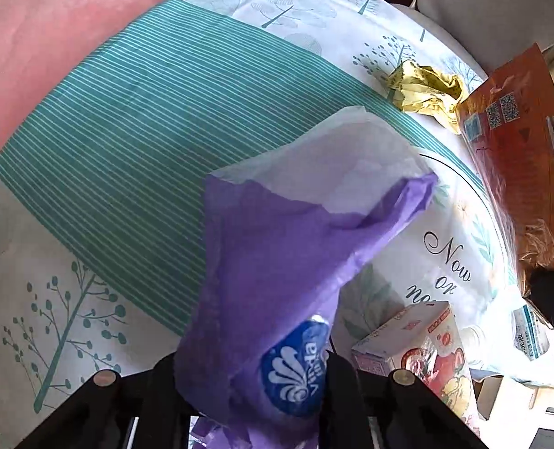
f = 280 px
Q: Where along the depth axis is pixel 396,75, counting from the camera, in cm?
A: 19.6 cm
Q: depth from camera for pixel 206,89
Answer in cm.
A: 17.2 cm
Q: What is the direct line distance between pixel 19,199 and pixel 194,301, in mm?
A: 137 mm
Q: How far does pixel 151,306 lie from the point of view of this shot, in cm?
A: 13.0 cm
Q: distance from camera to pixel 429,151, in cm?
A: 20.2 cm
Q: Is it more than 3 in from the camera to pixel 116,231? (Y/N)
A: Y
